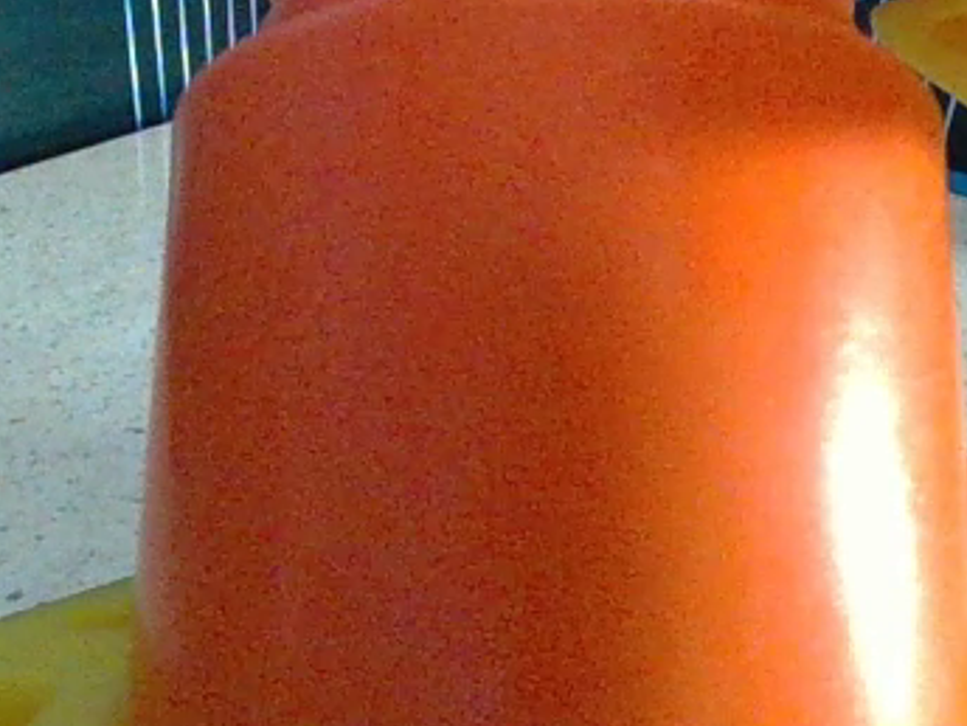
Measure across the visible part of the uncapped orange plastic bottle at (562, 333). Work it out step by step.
Real size ≈ 4.6 cm
Opposite edges: (158, 333), (957, 333)
Size in the image = 957 − 158 = 799 px
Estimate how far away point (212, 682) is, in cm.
5.4
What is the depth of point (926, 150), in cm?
6.5
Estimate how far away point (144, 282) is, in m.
0.46
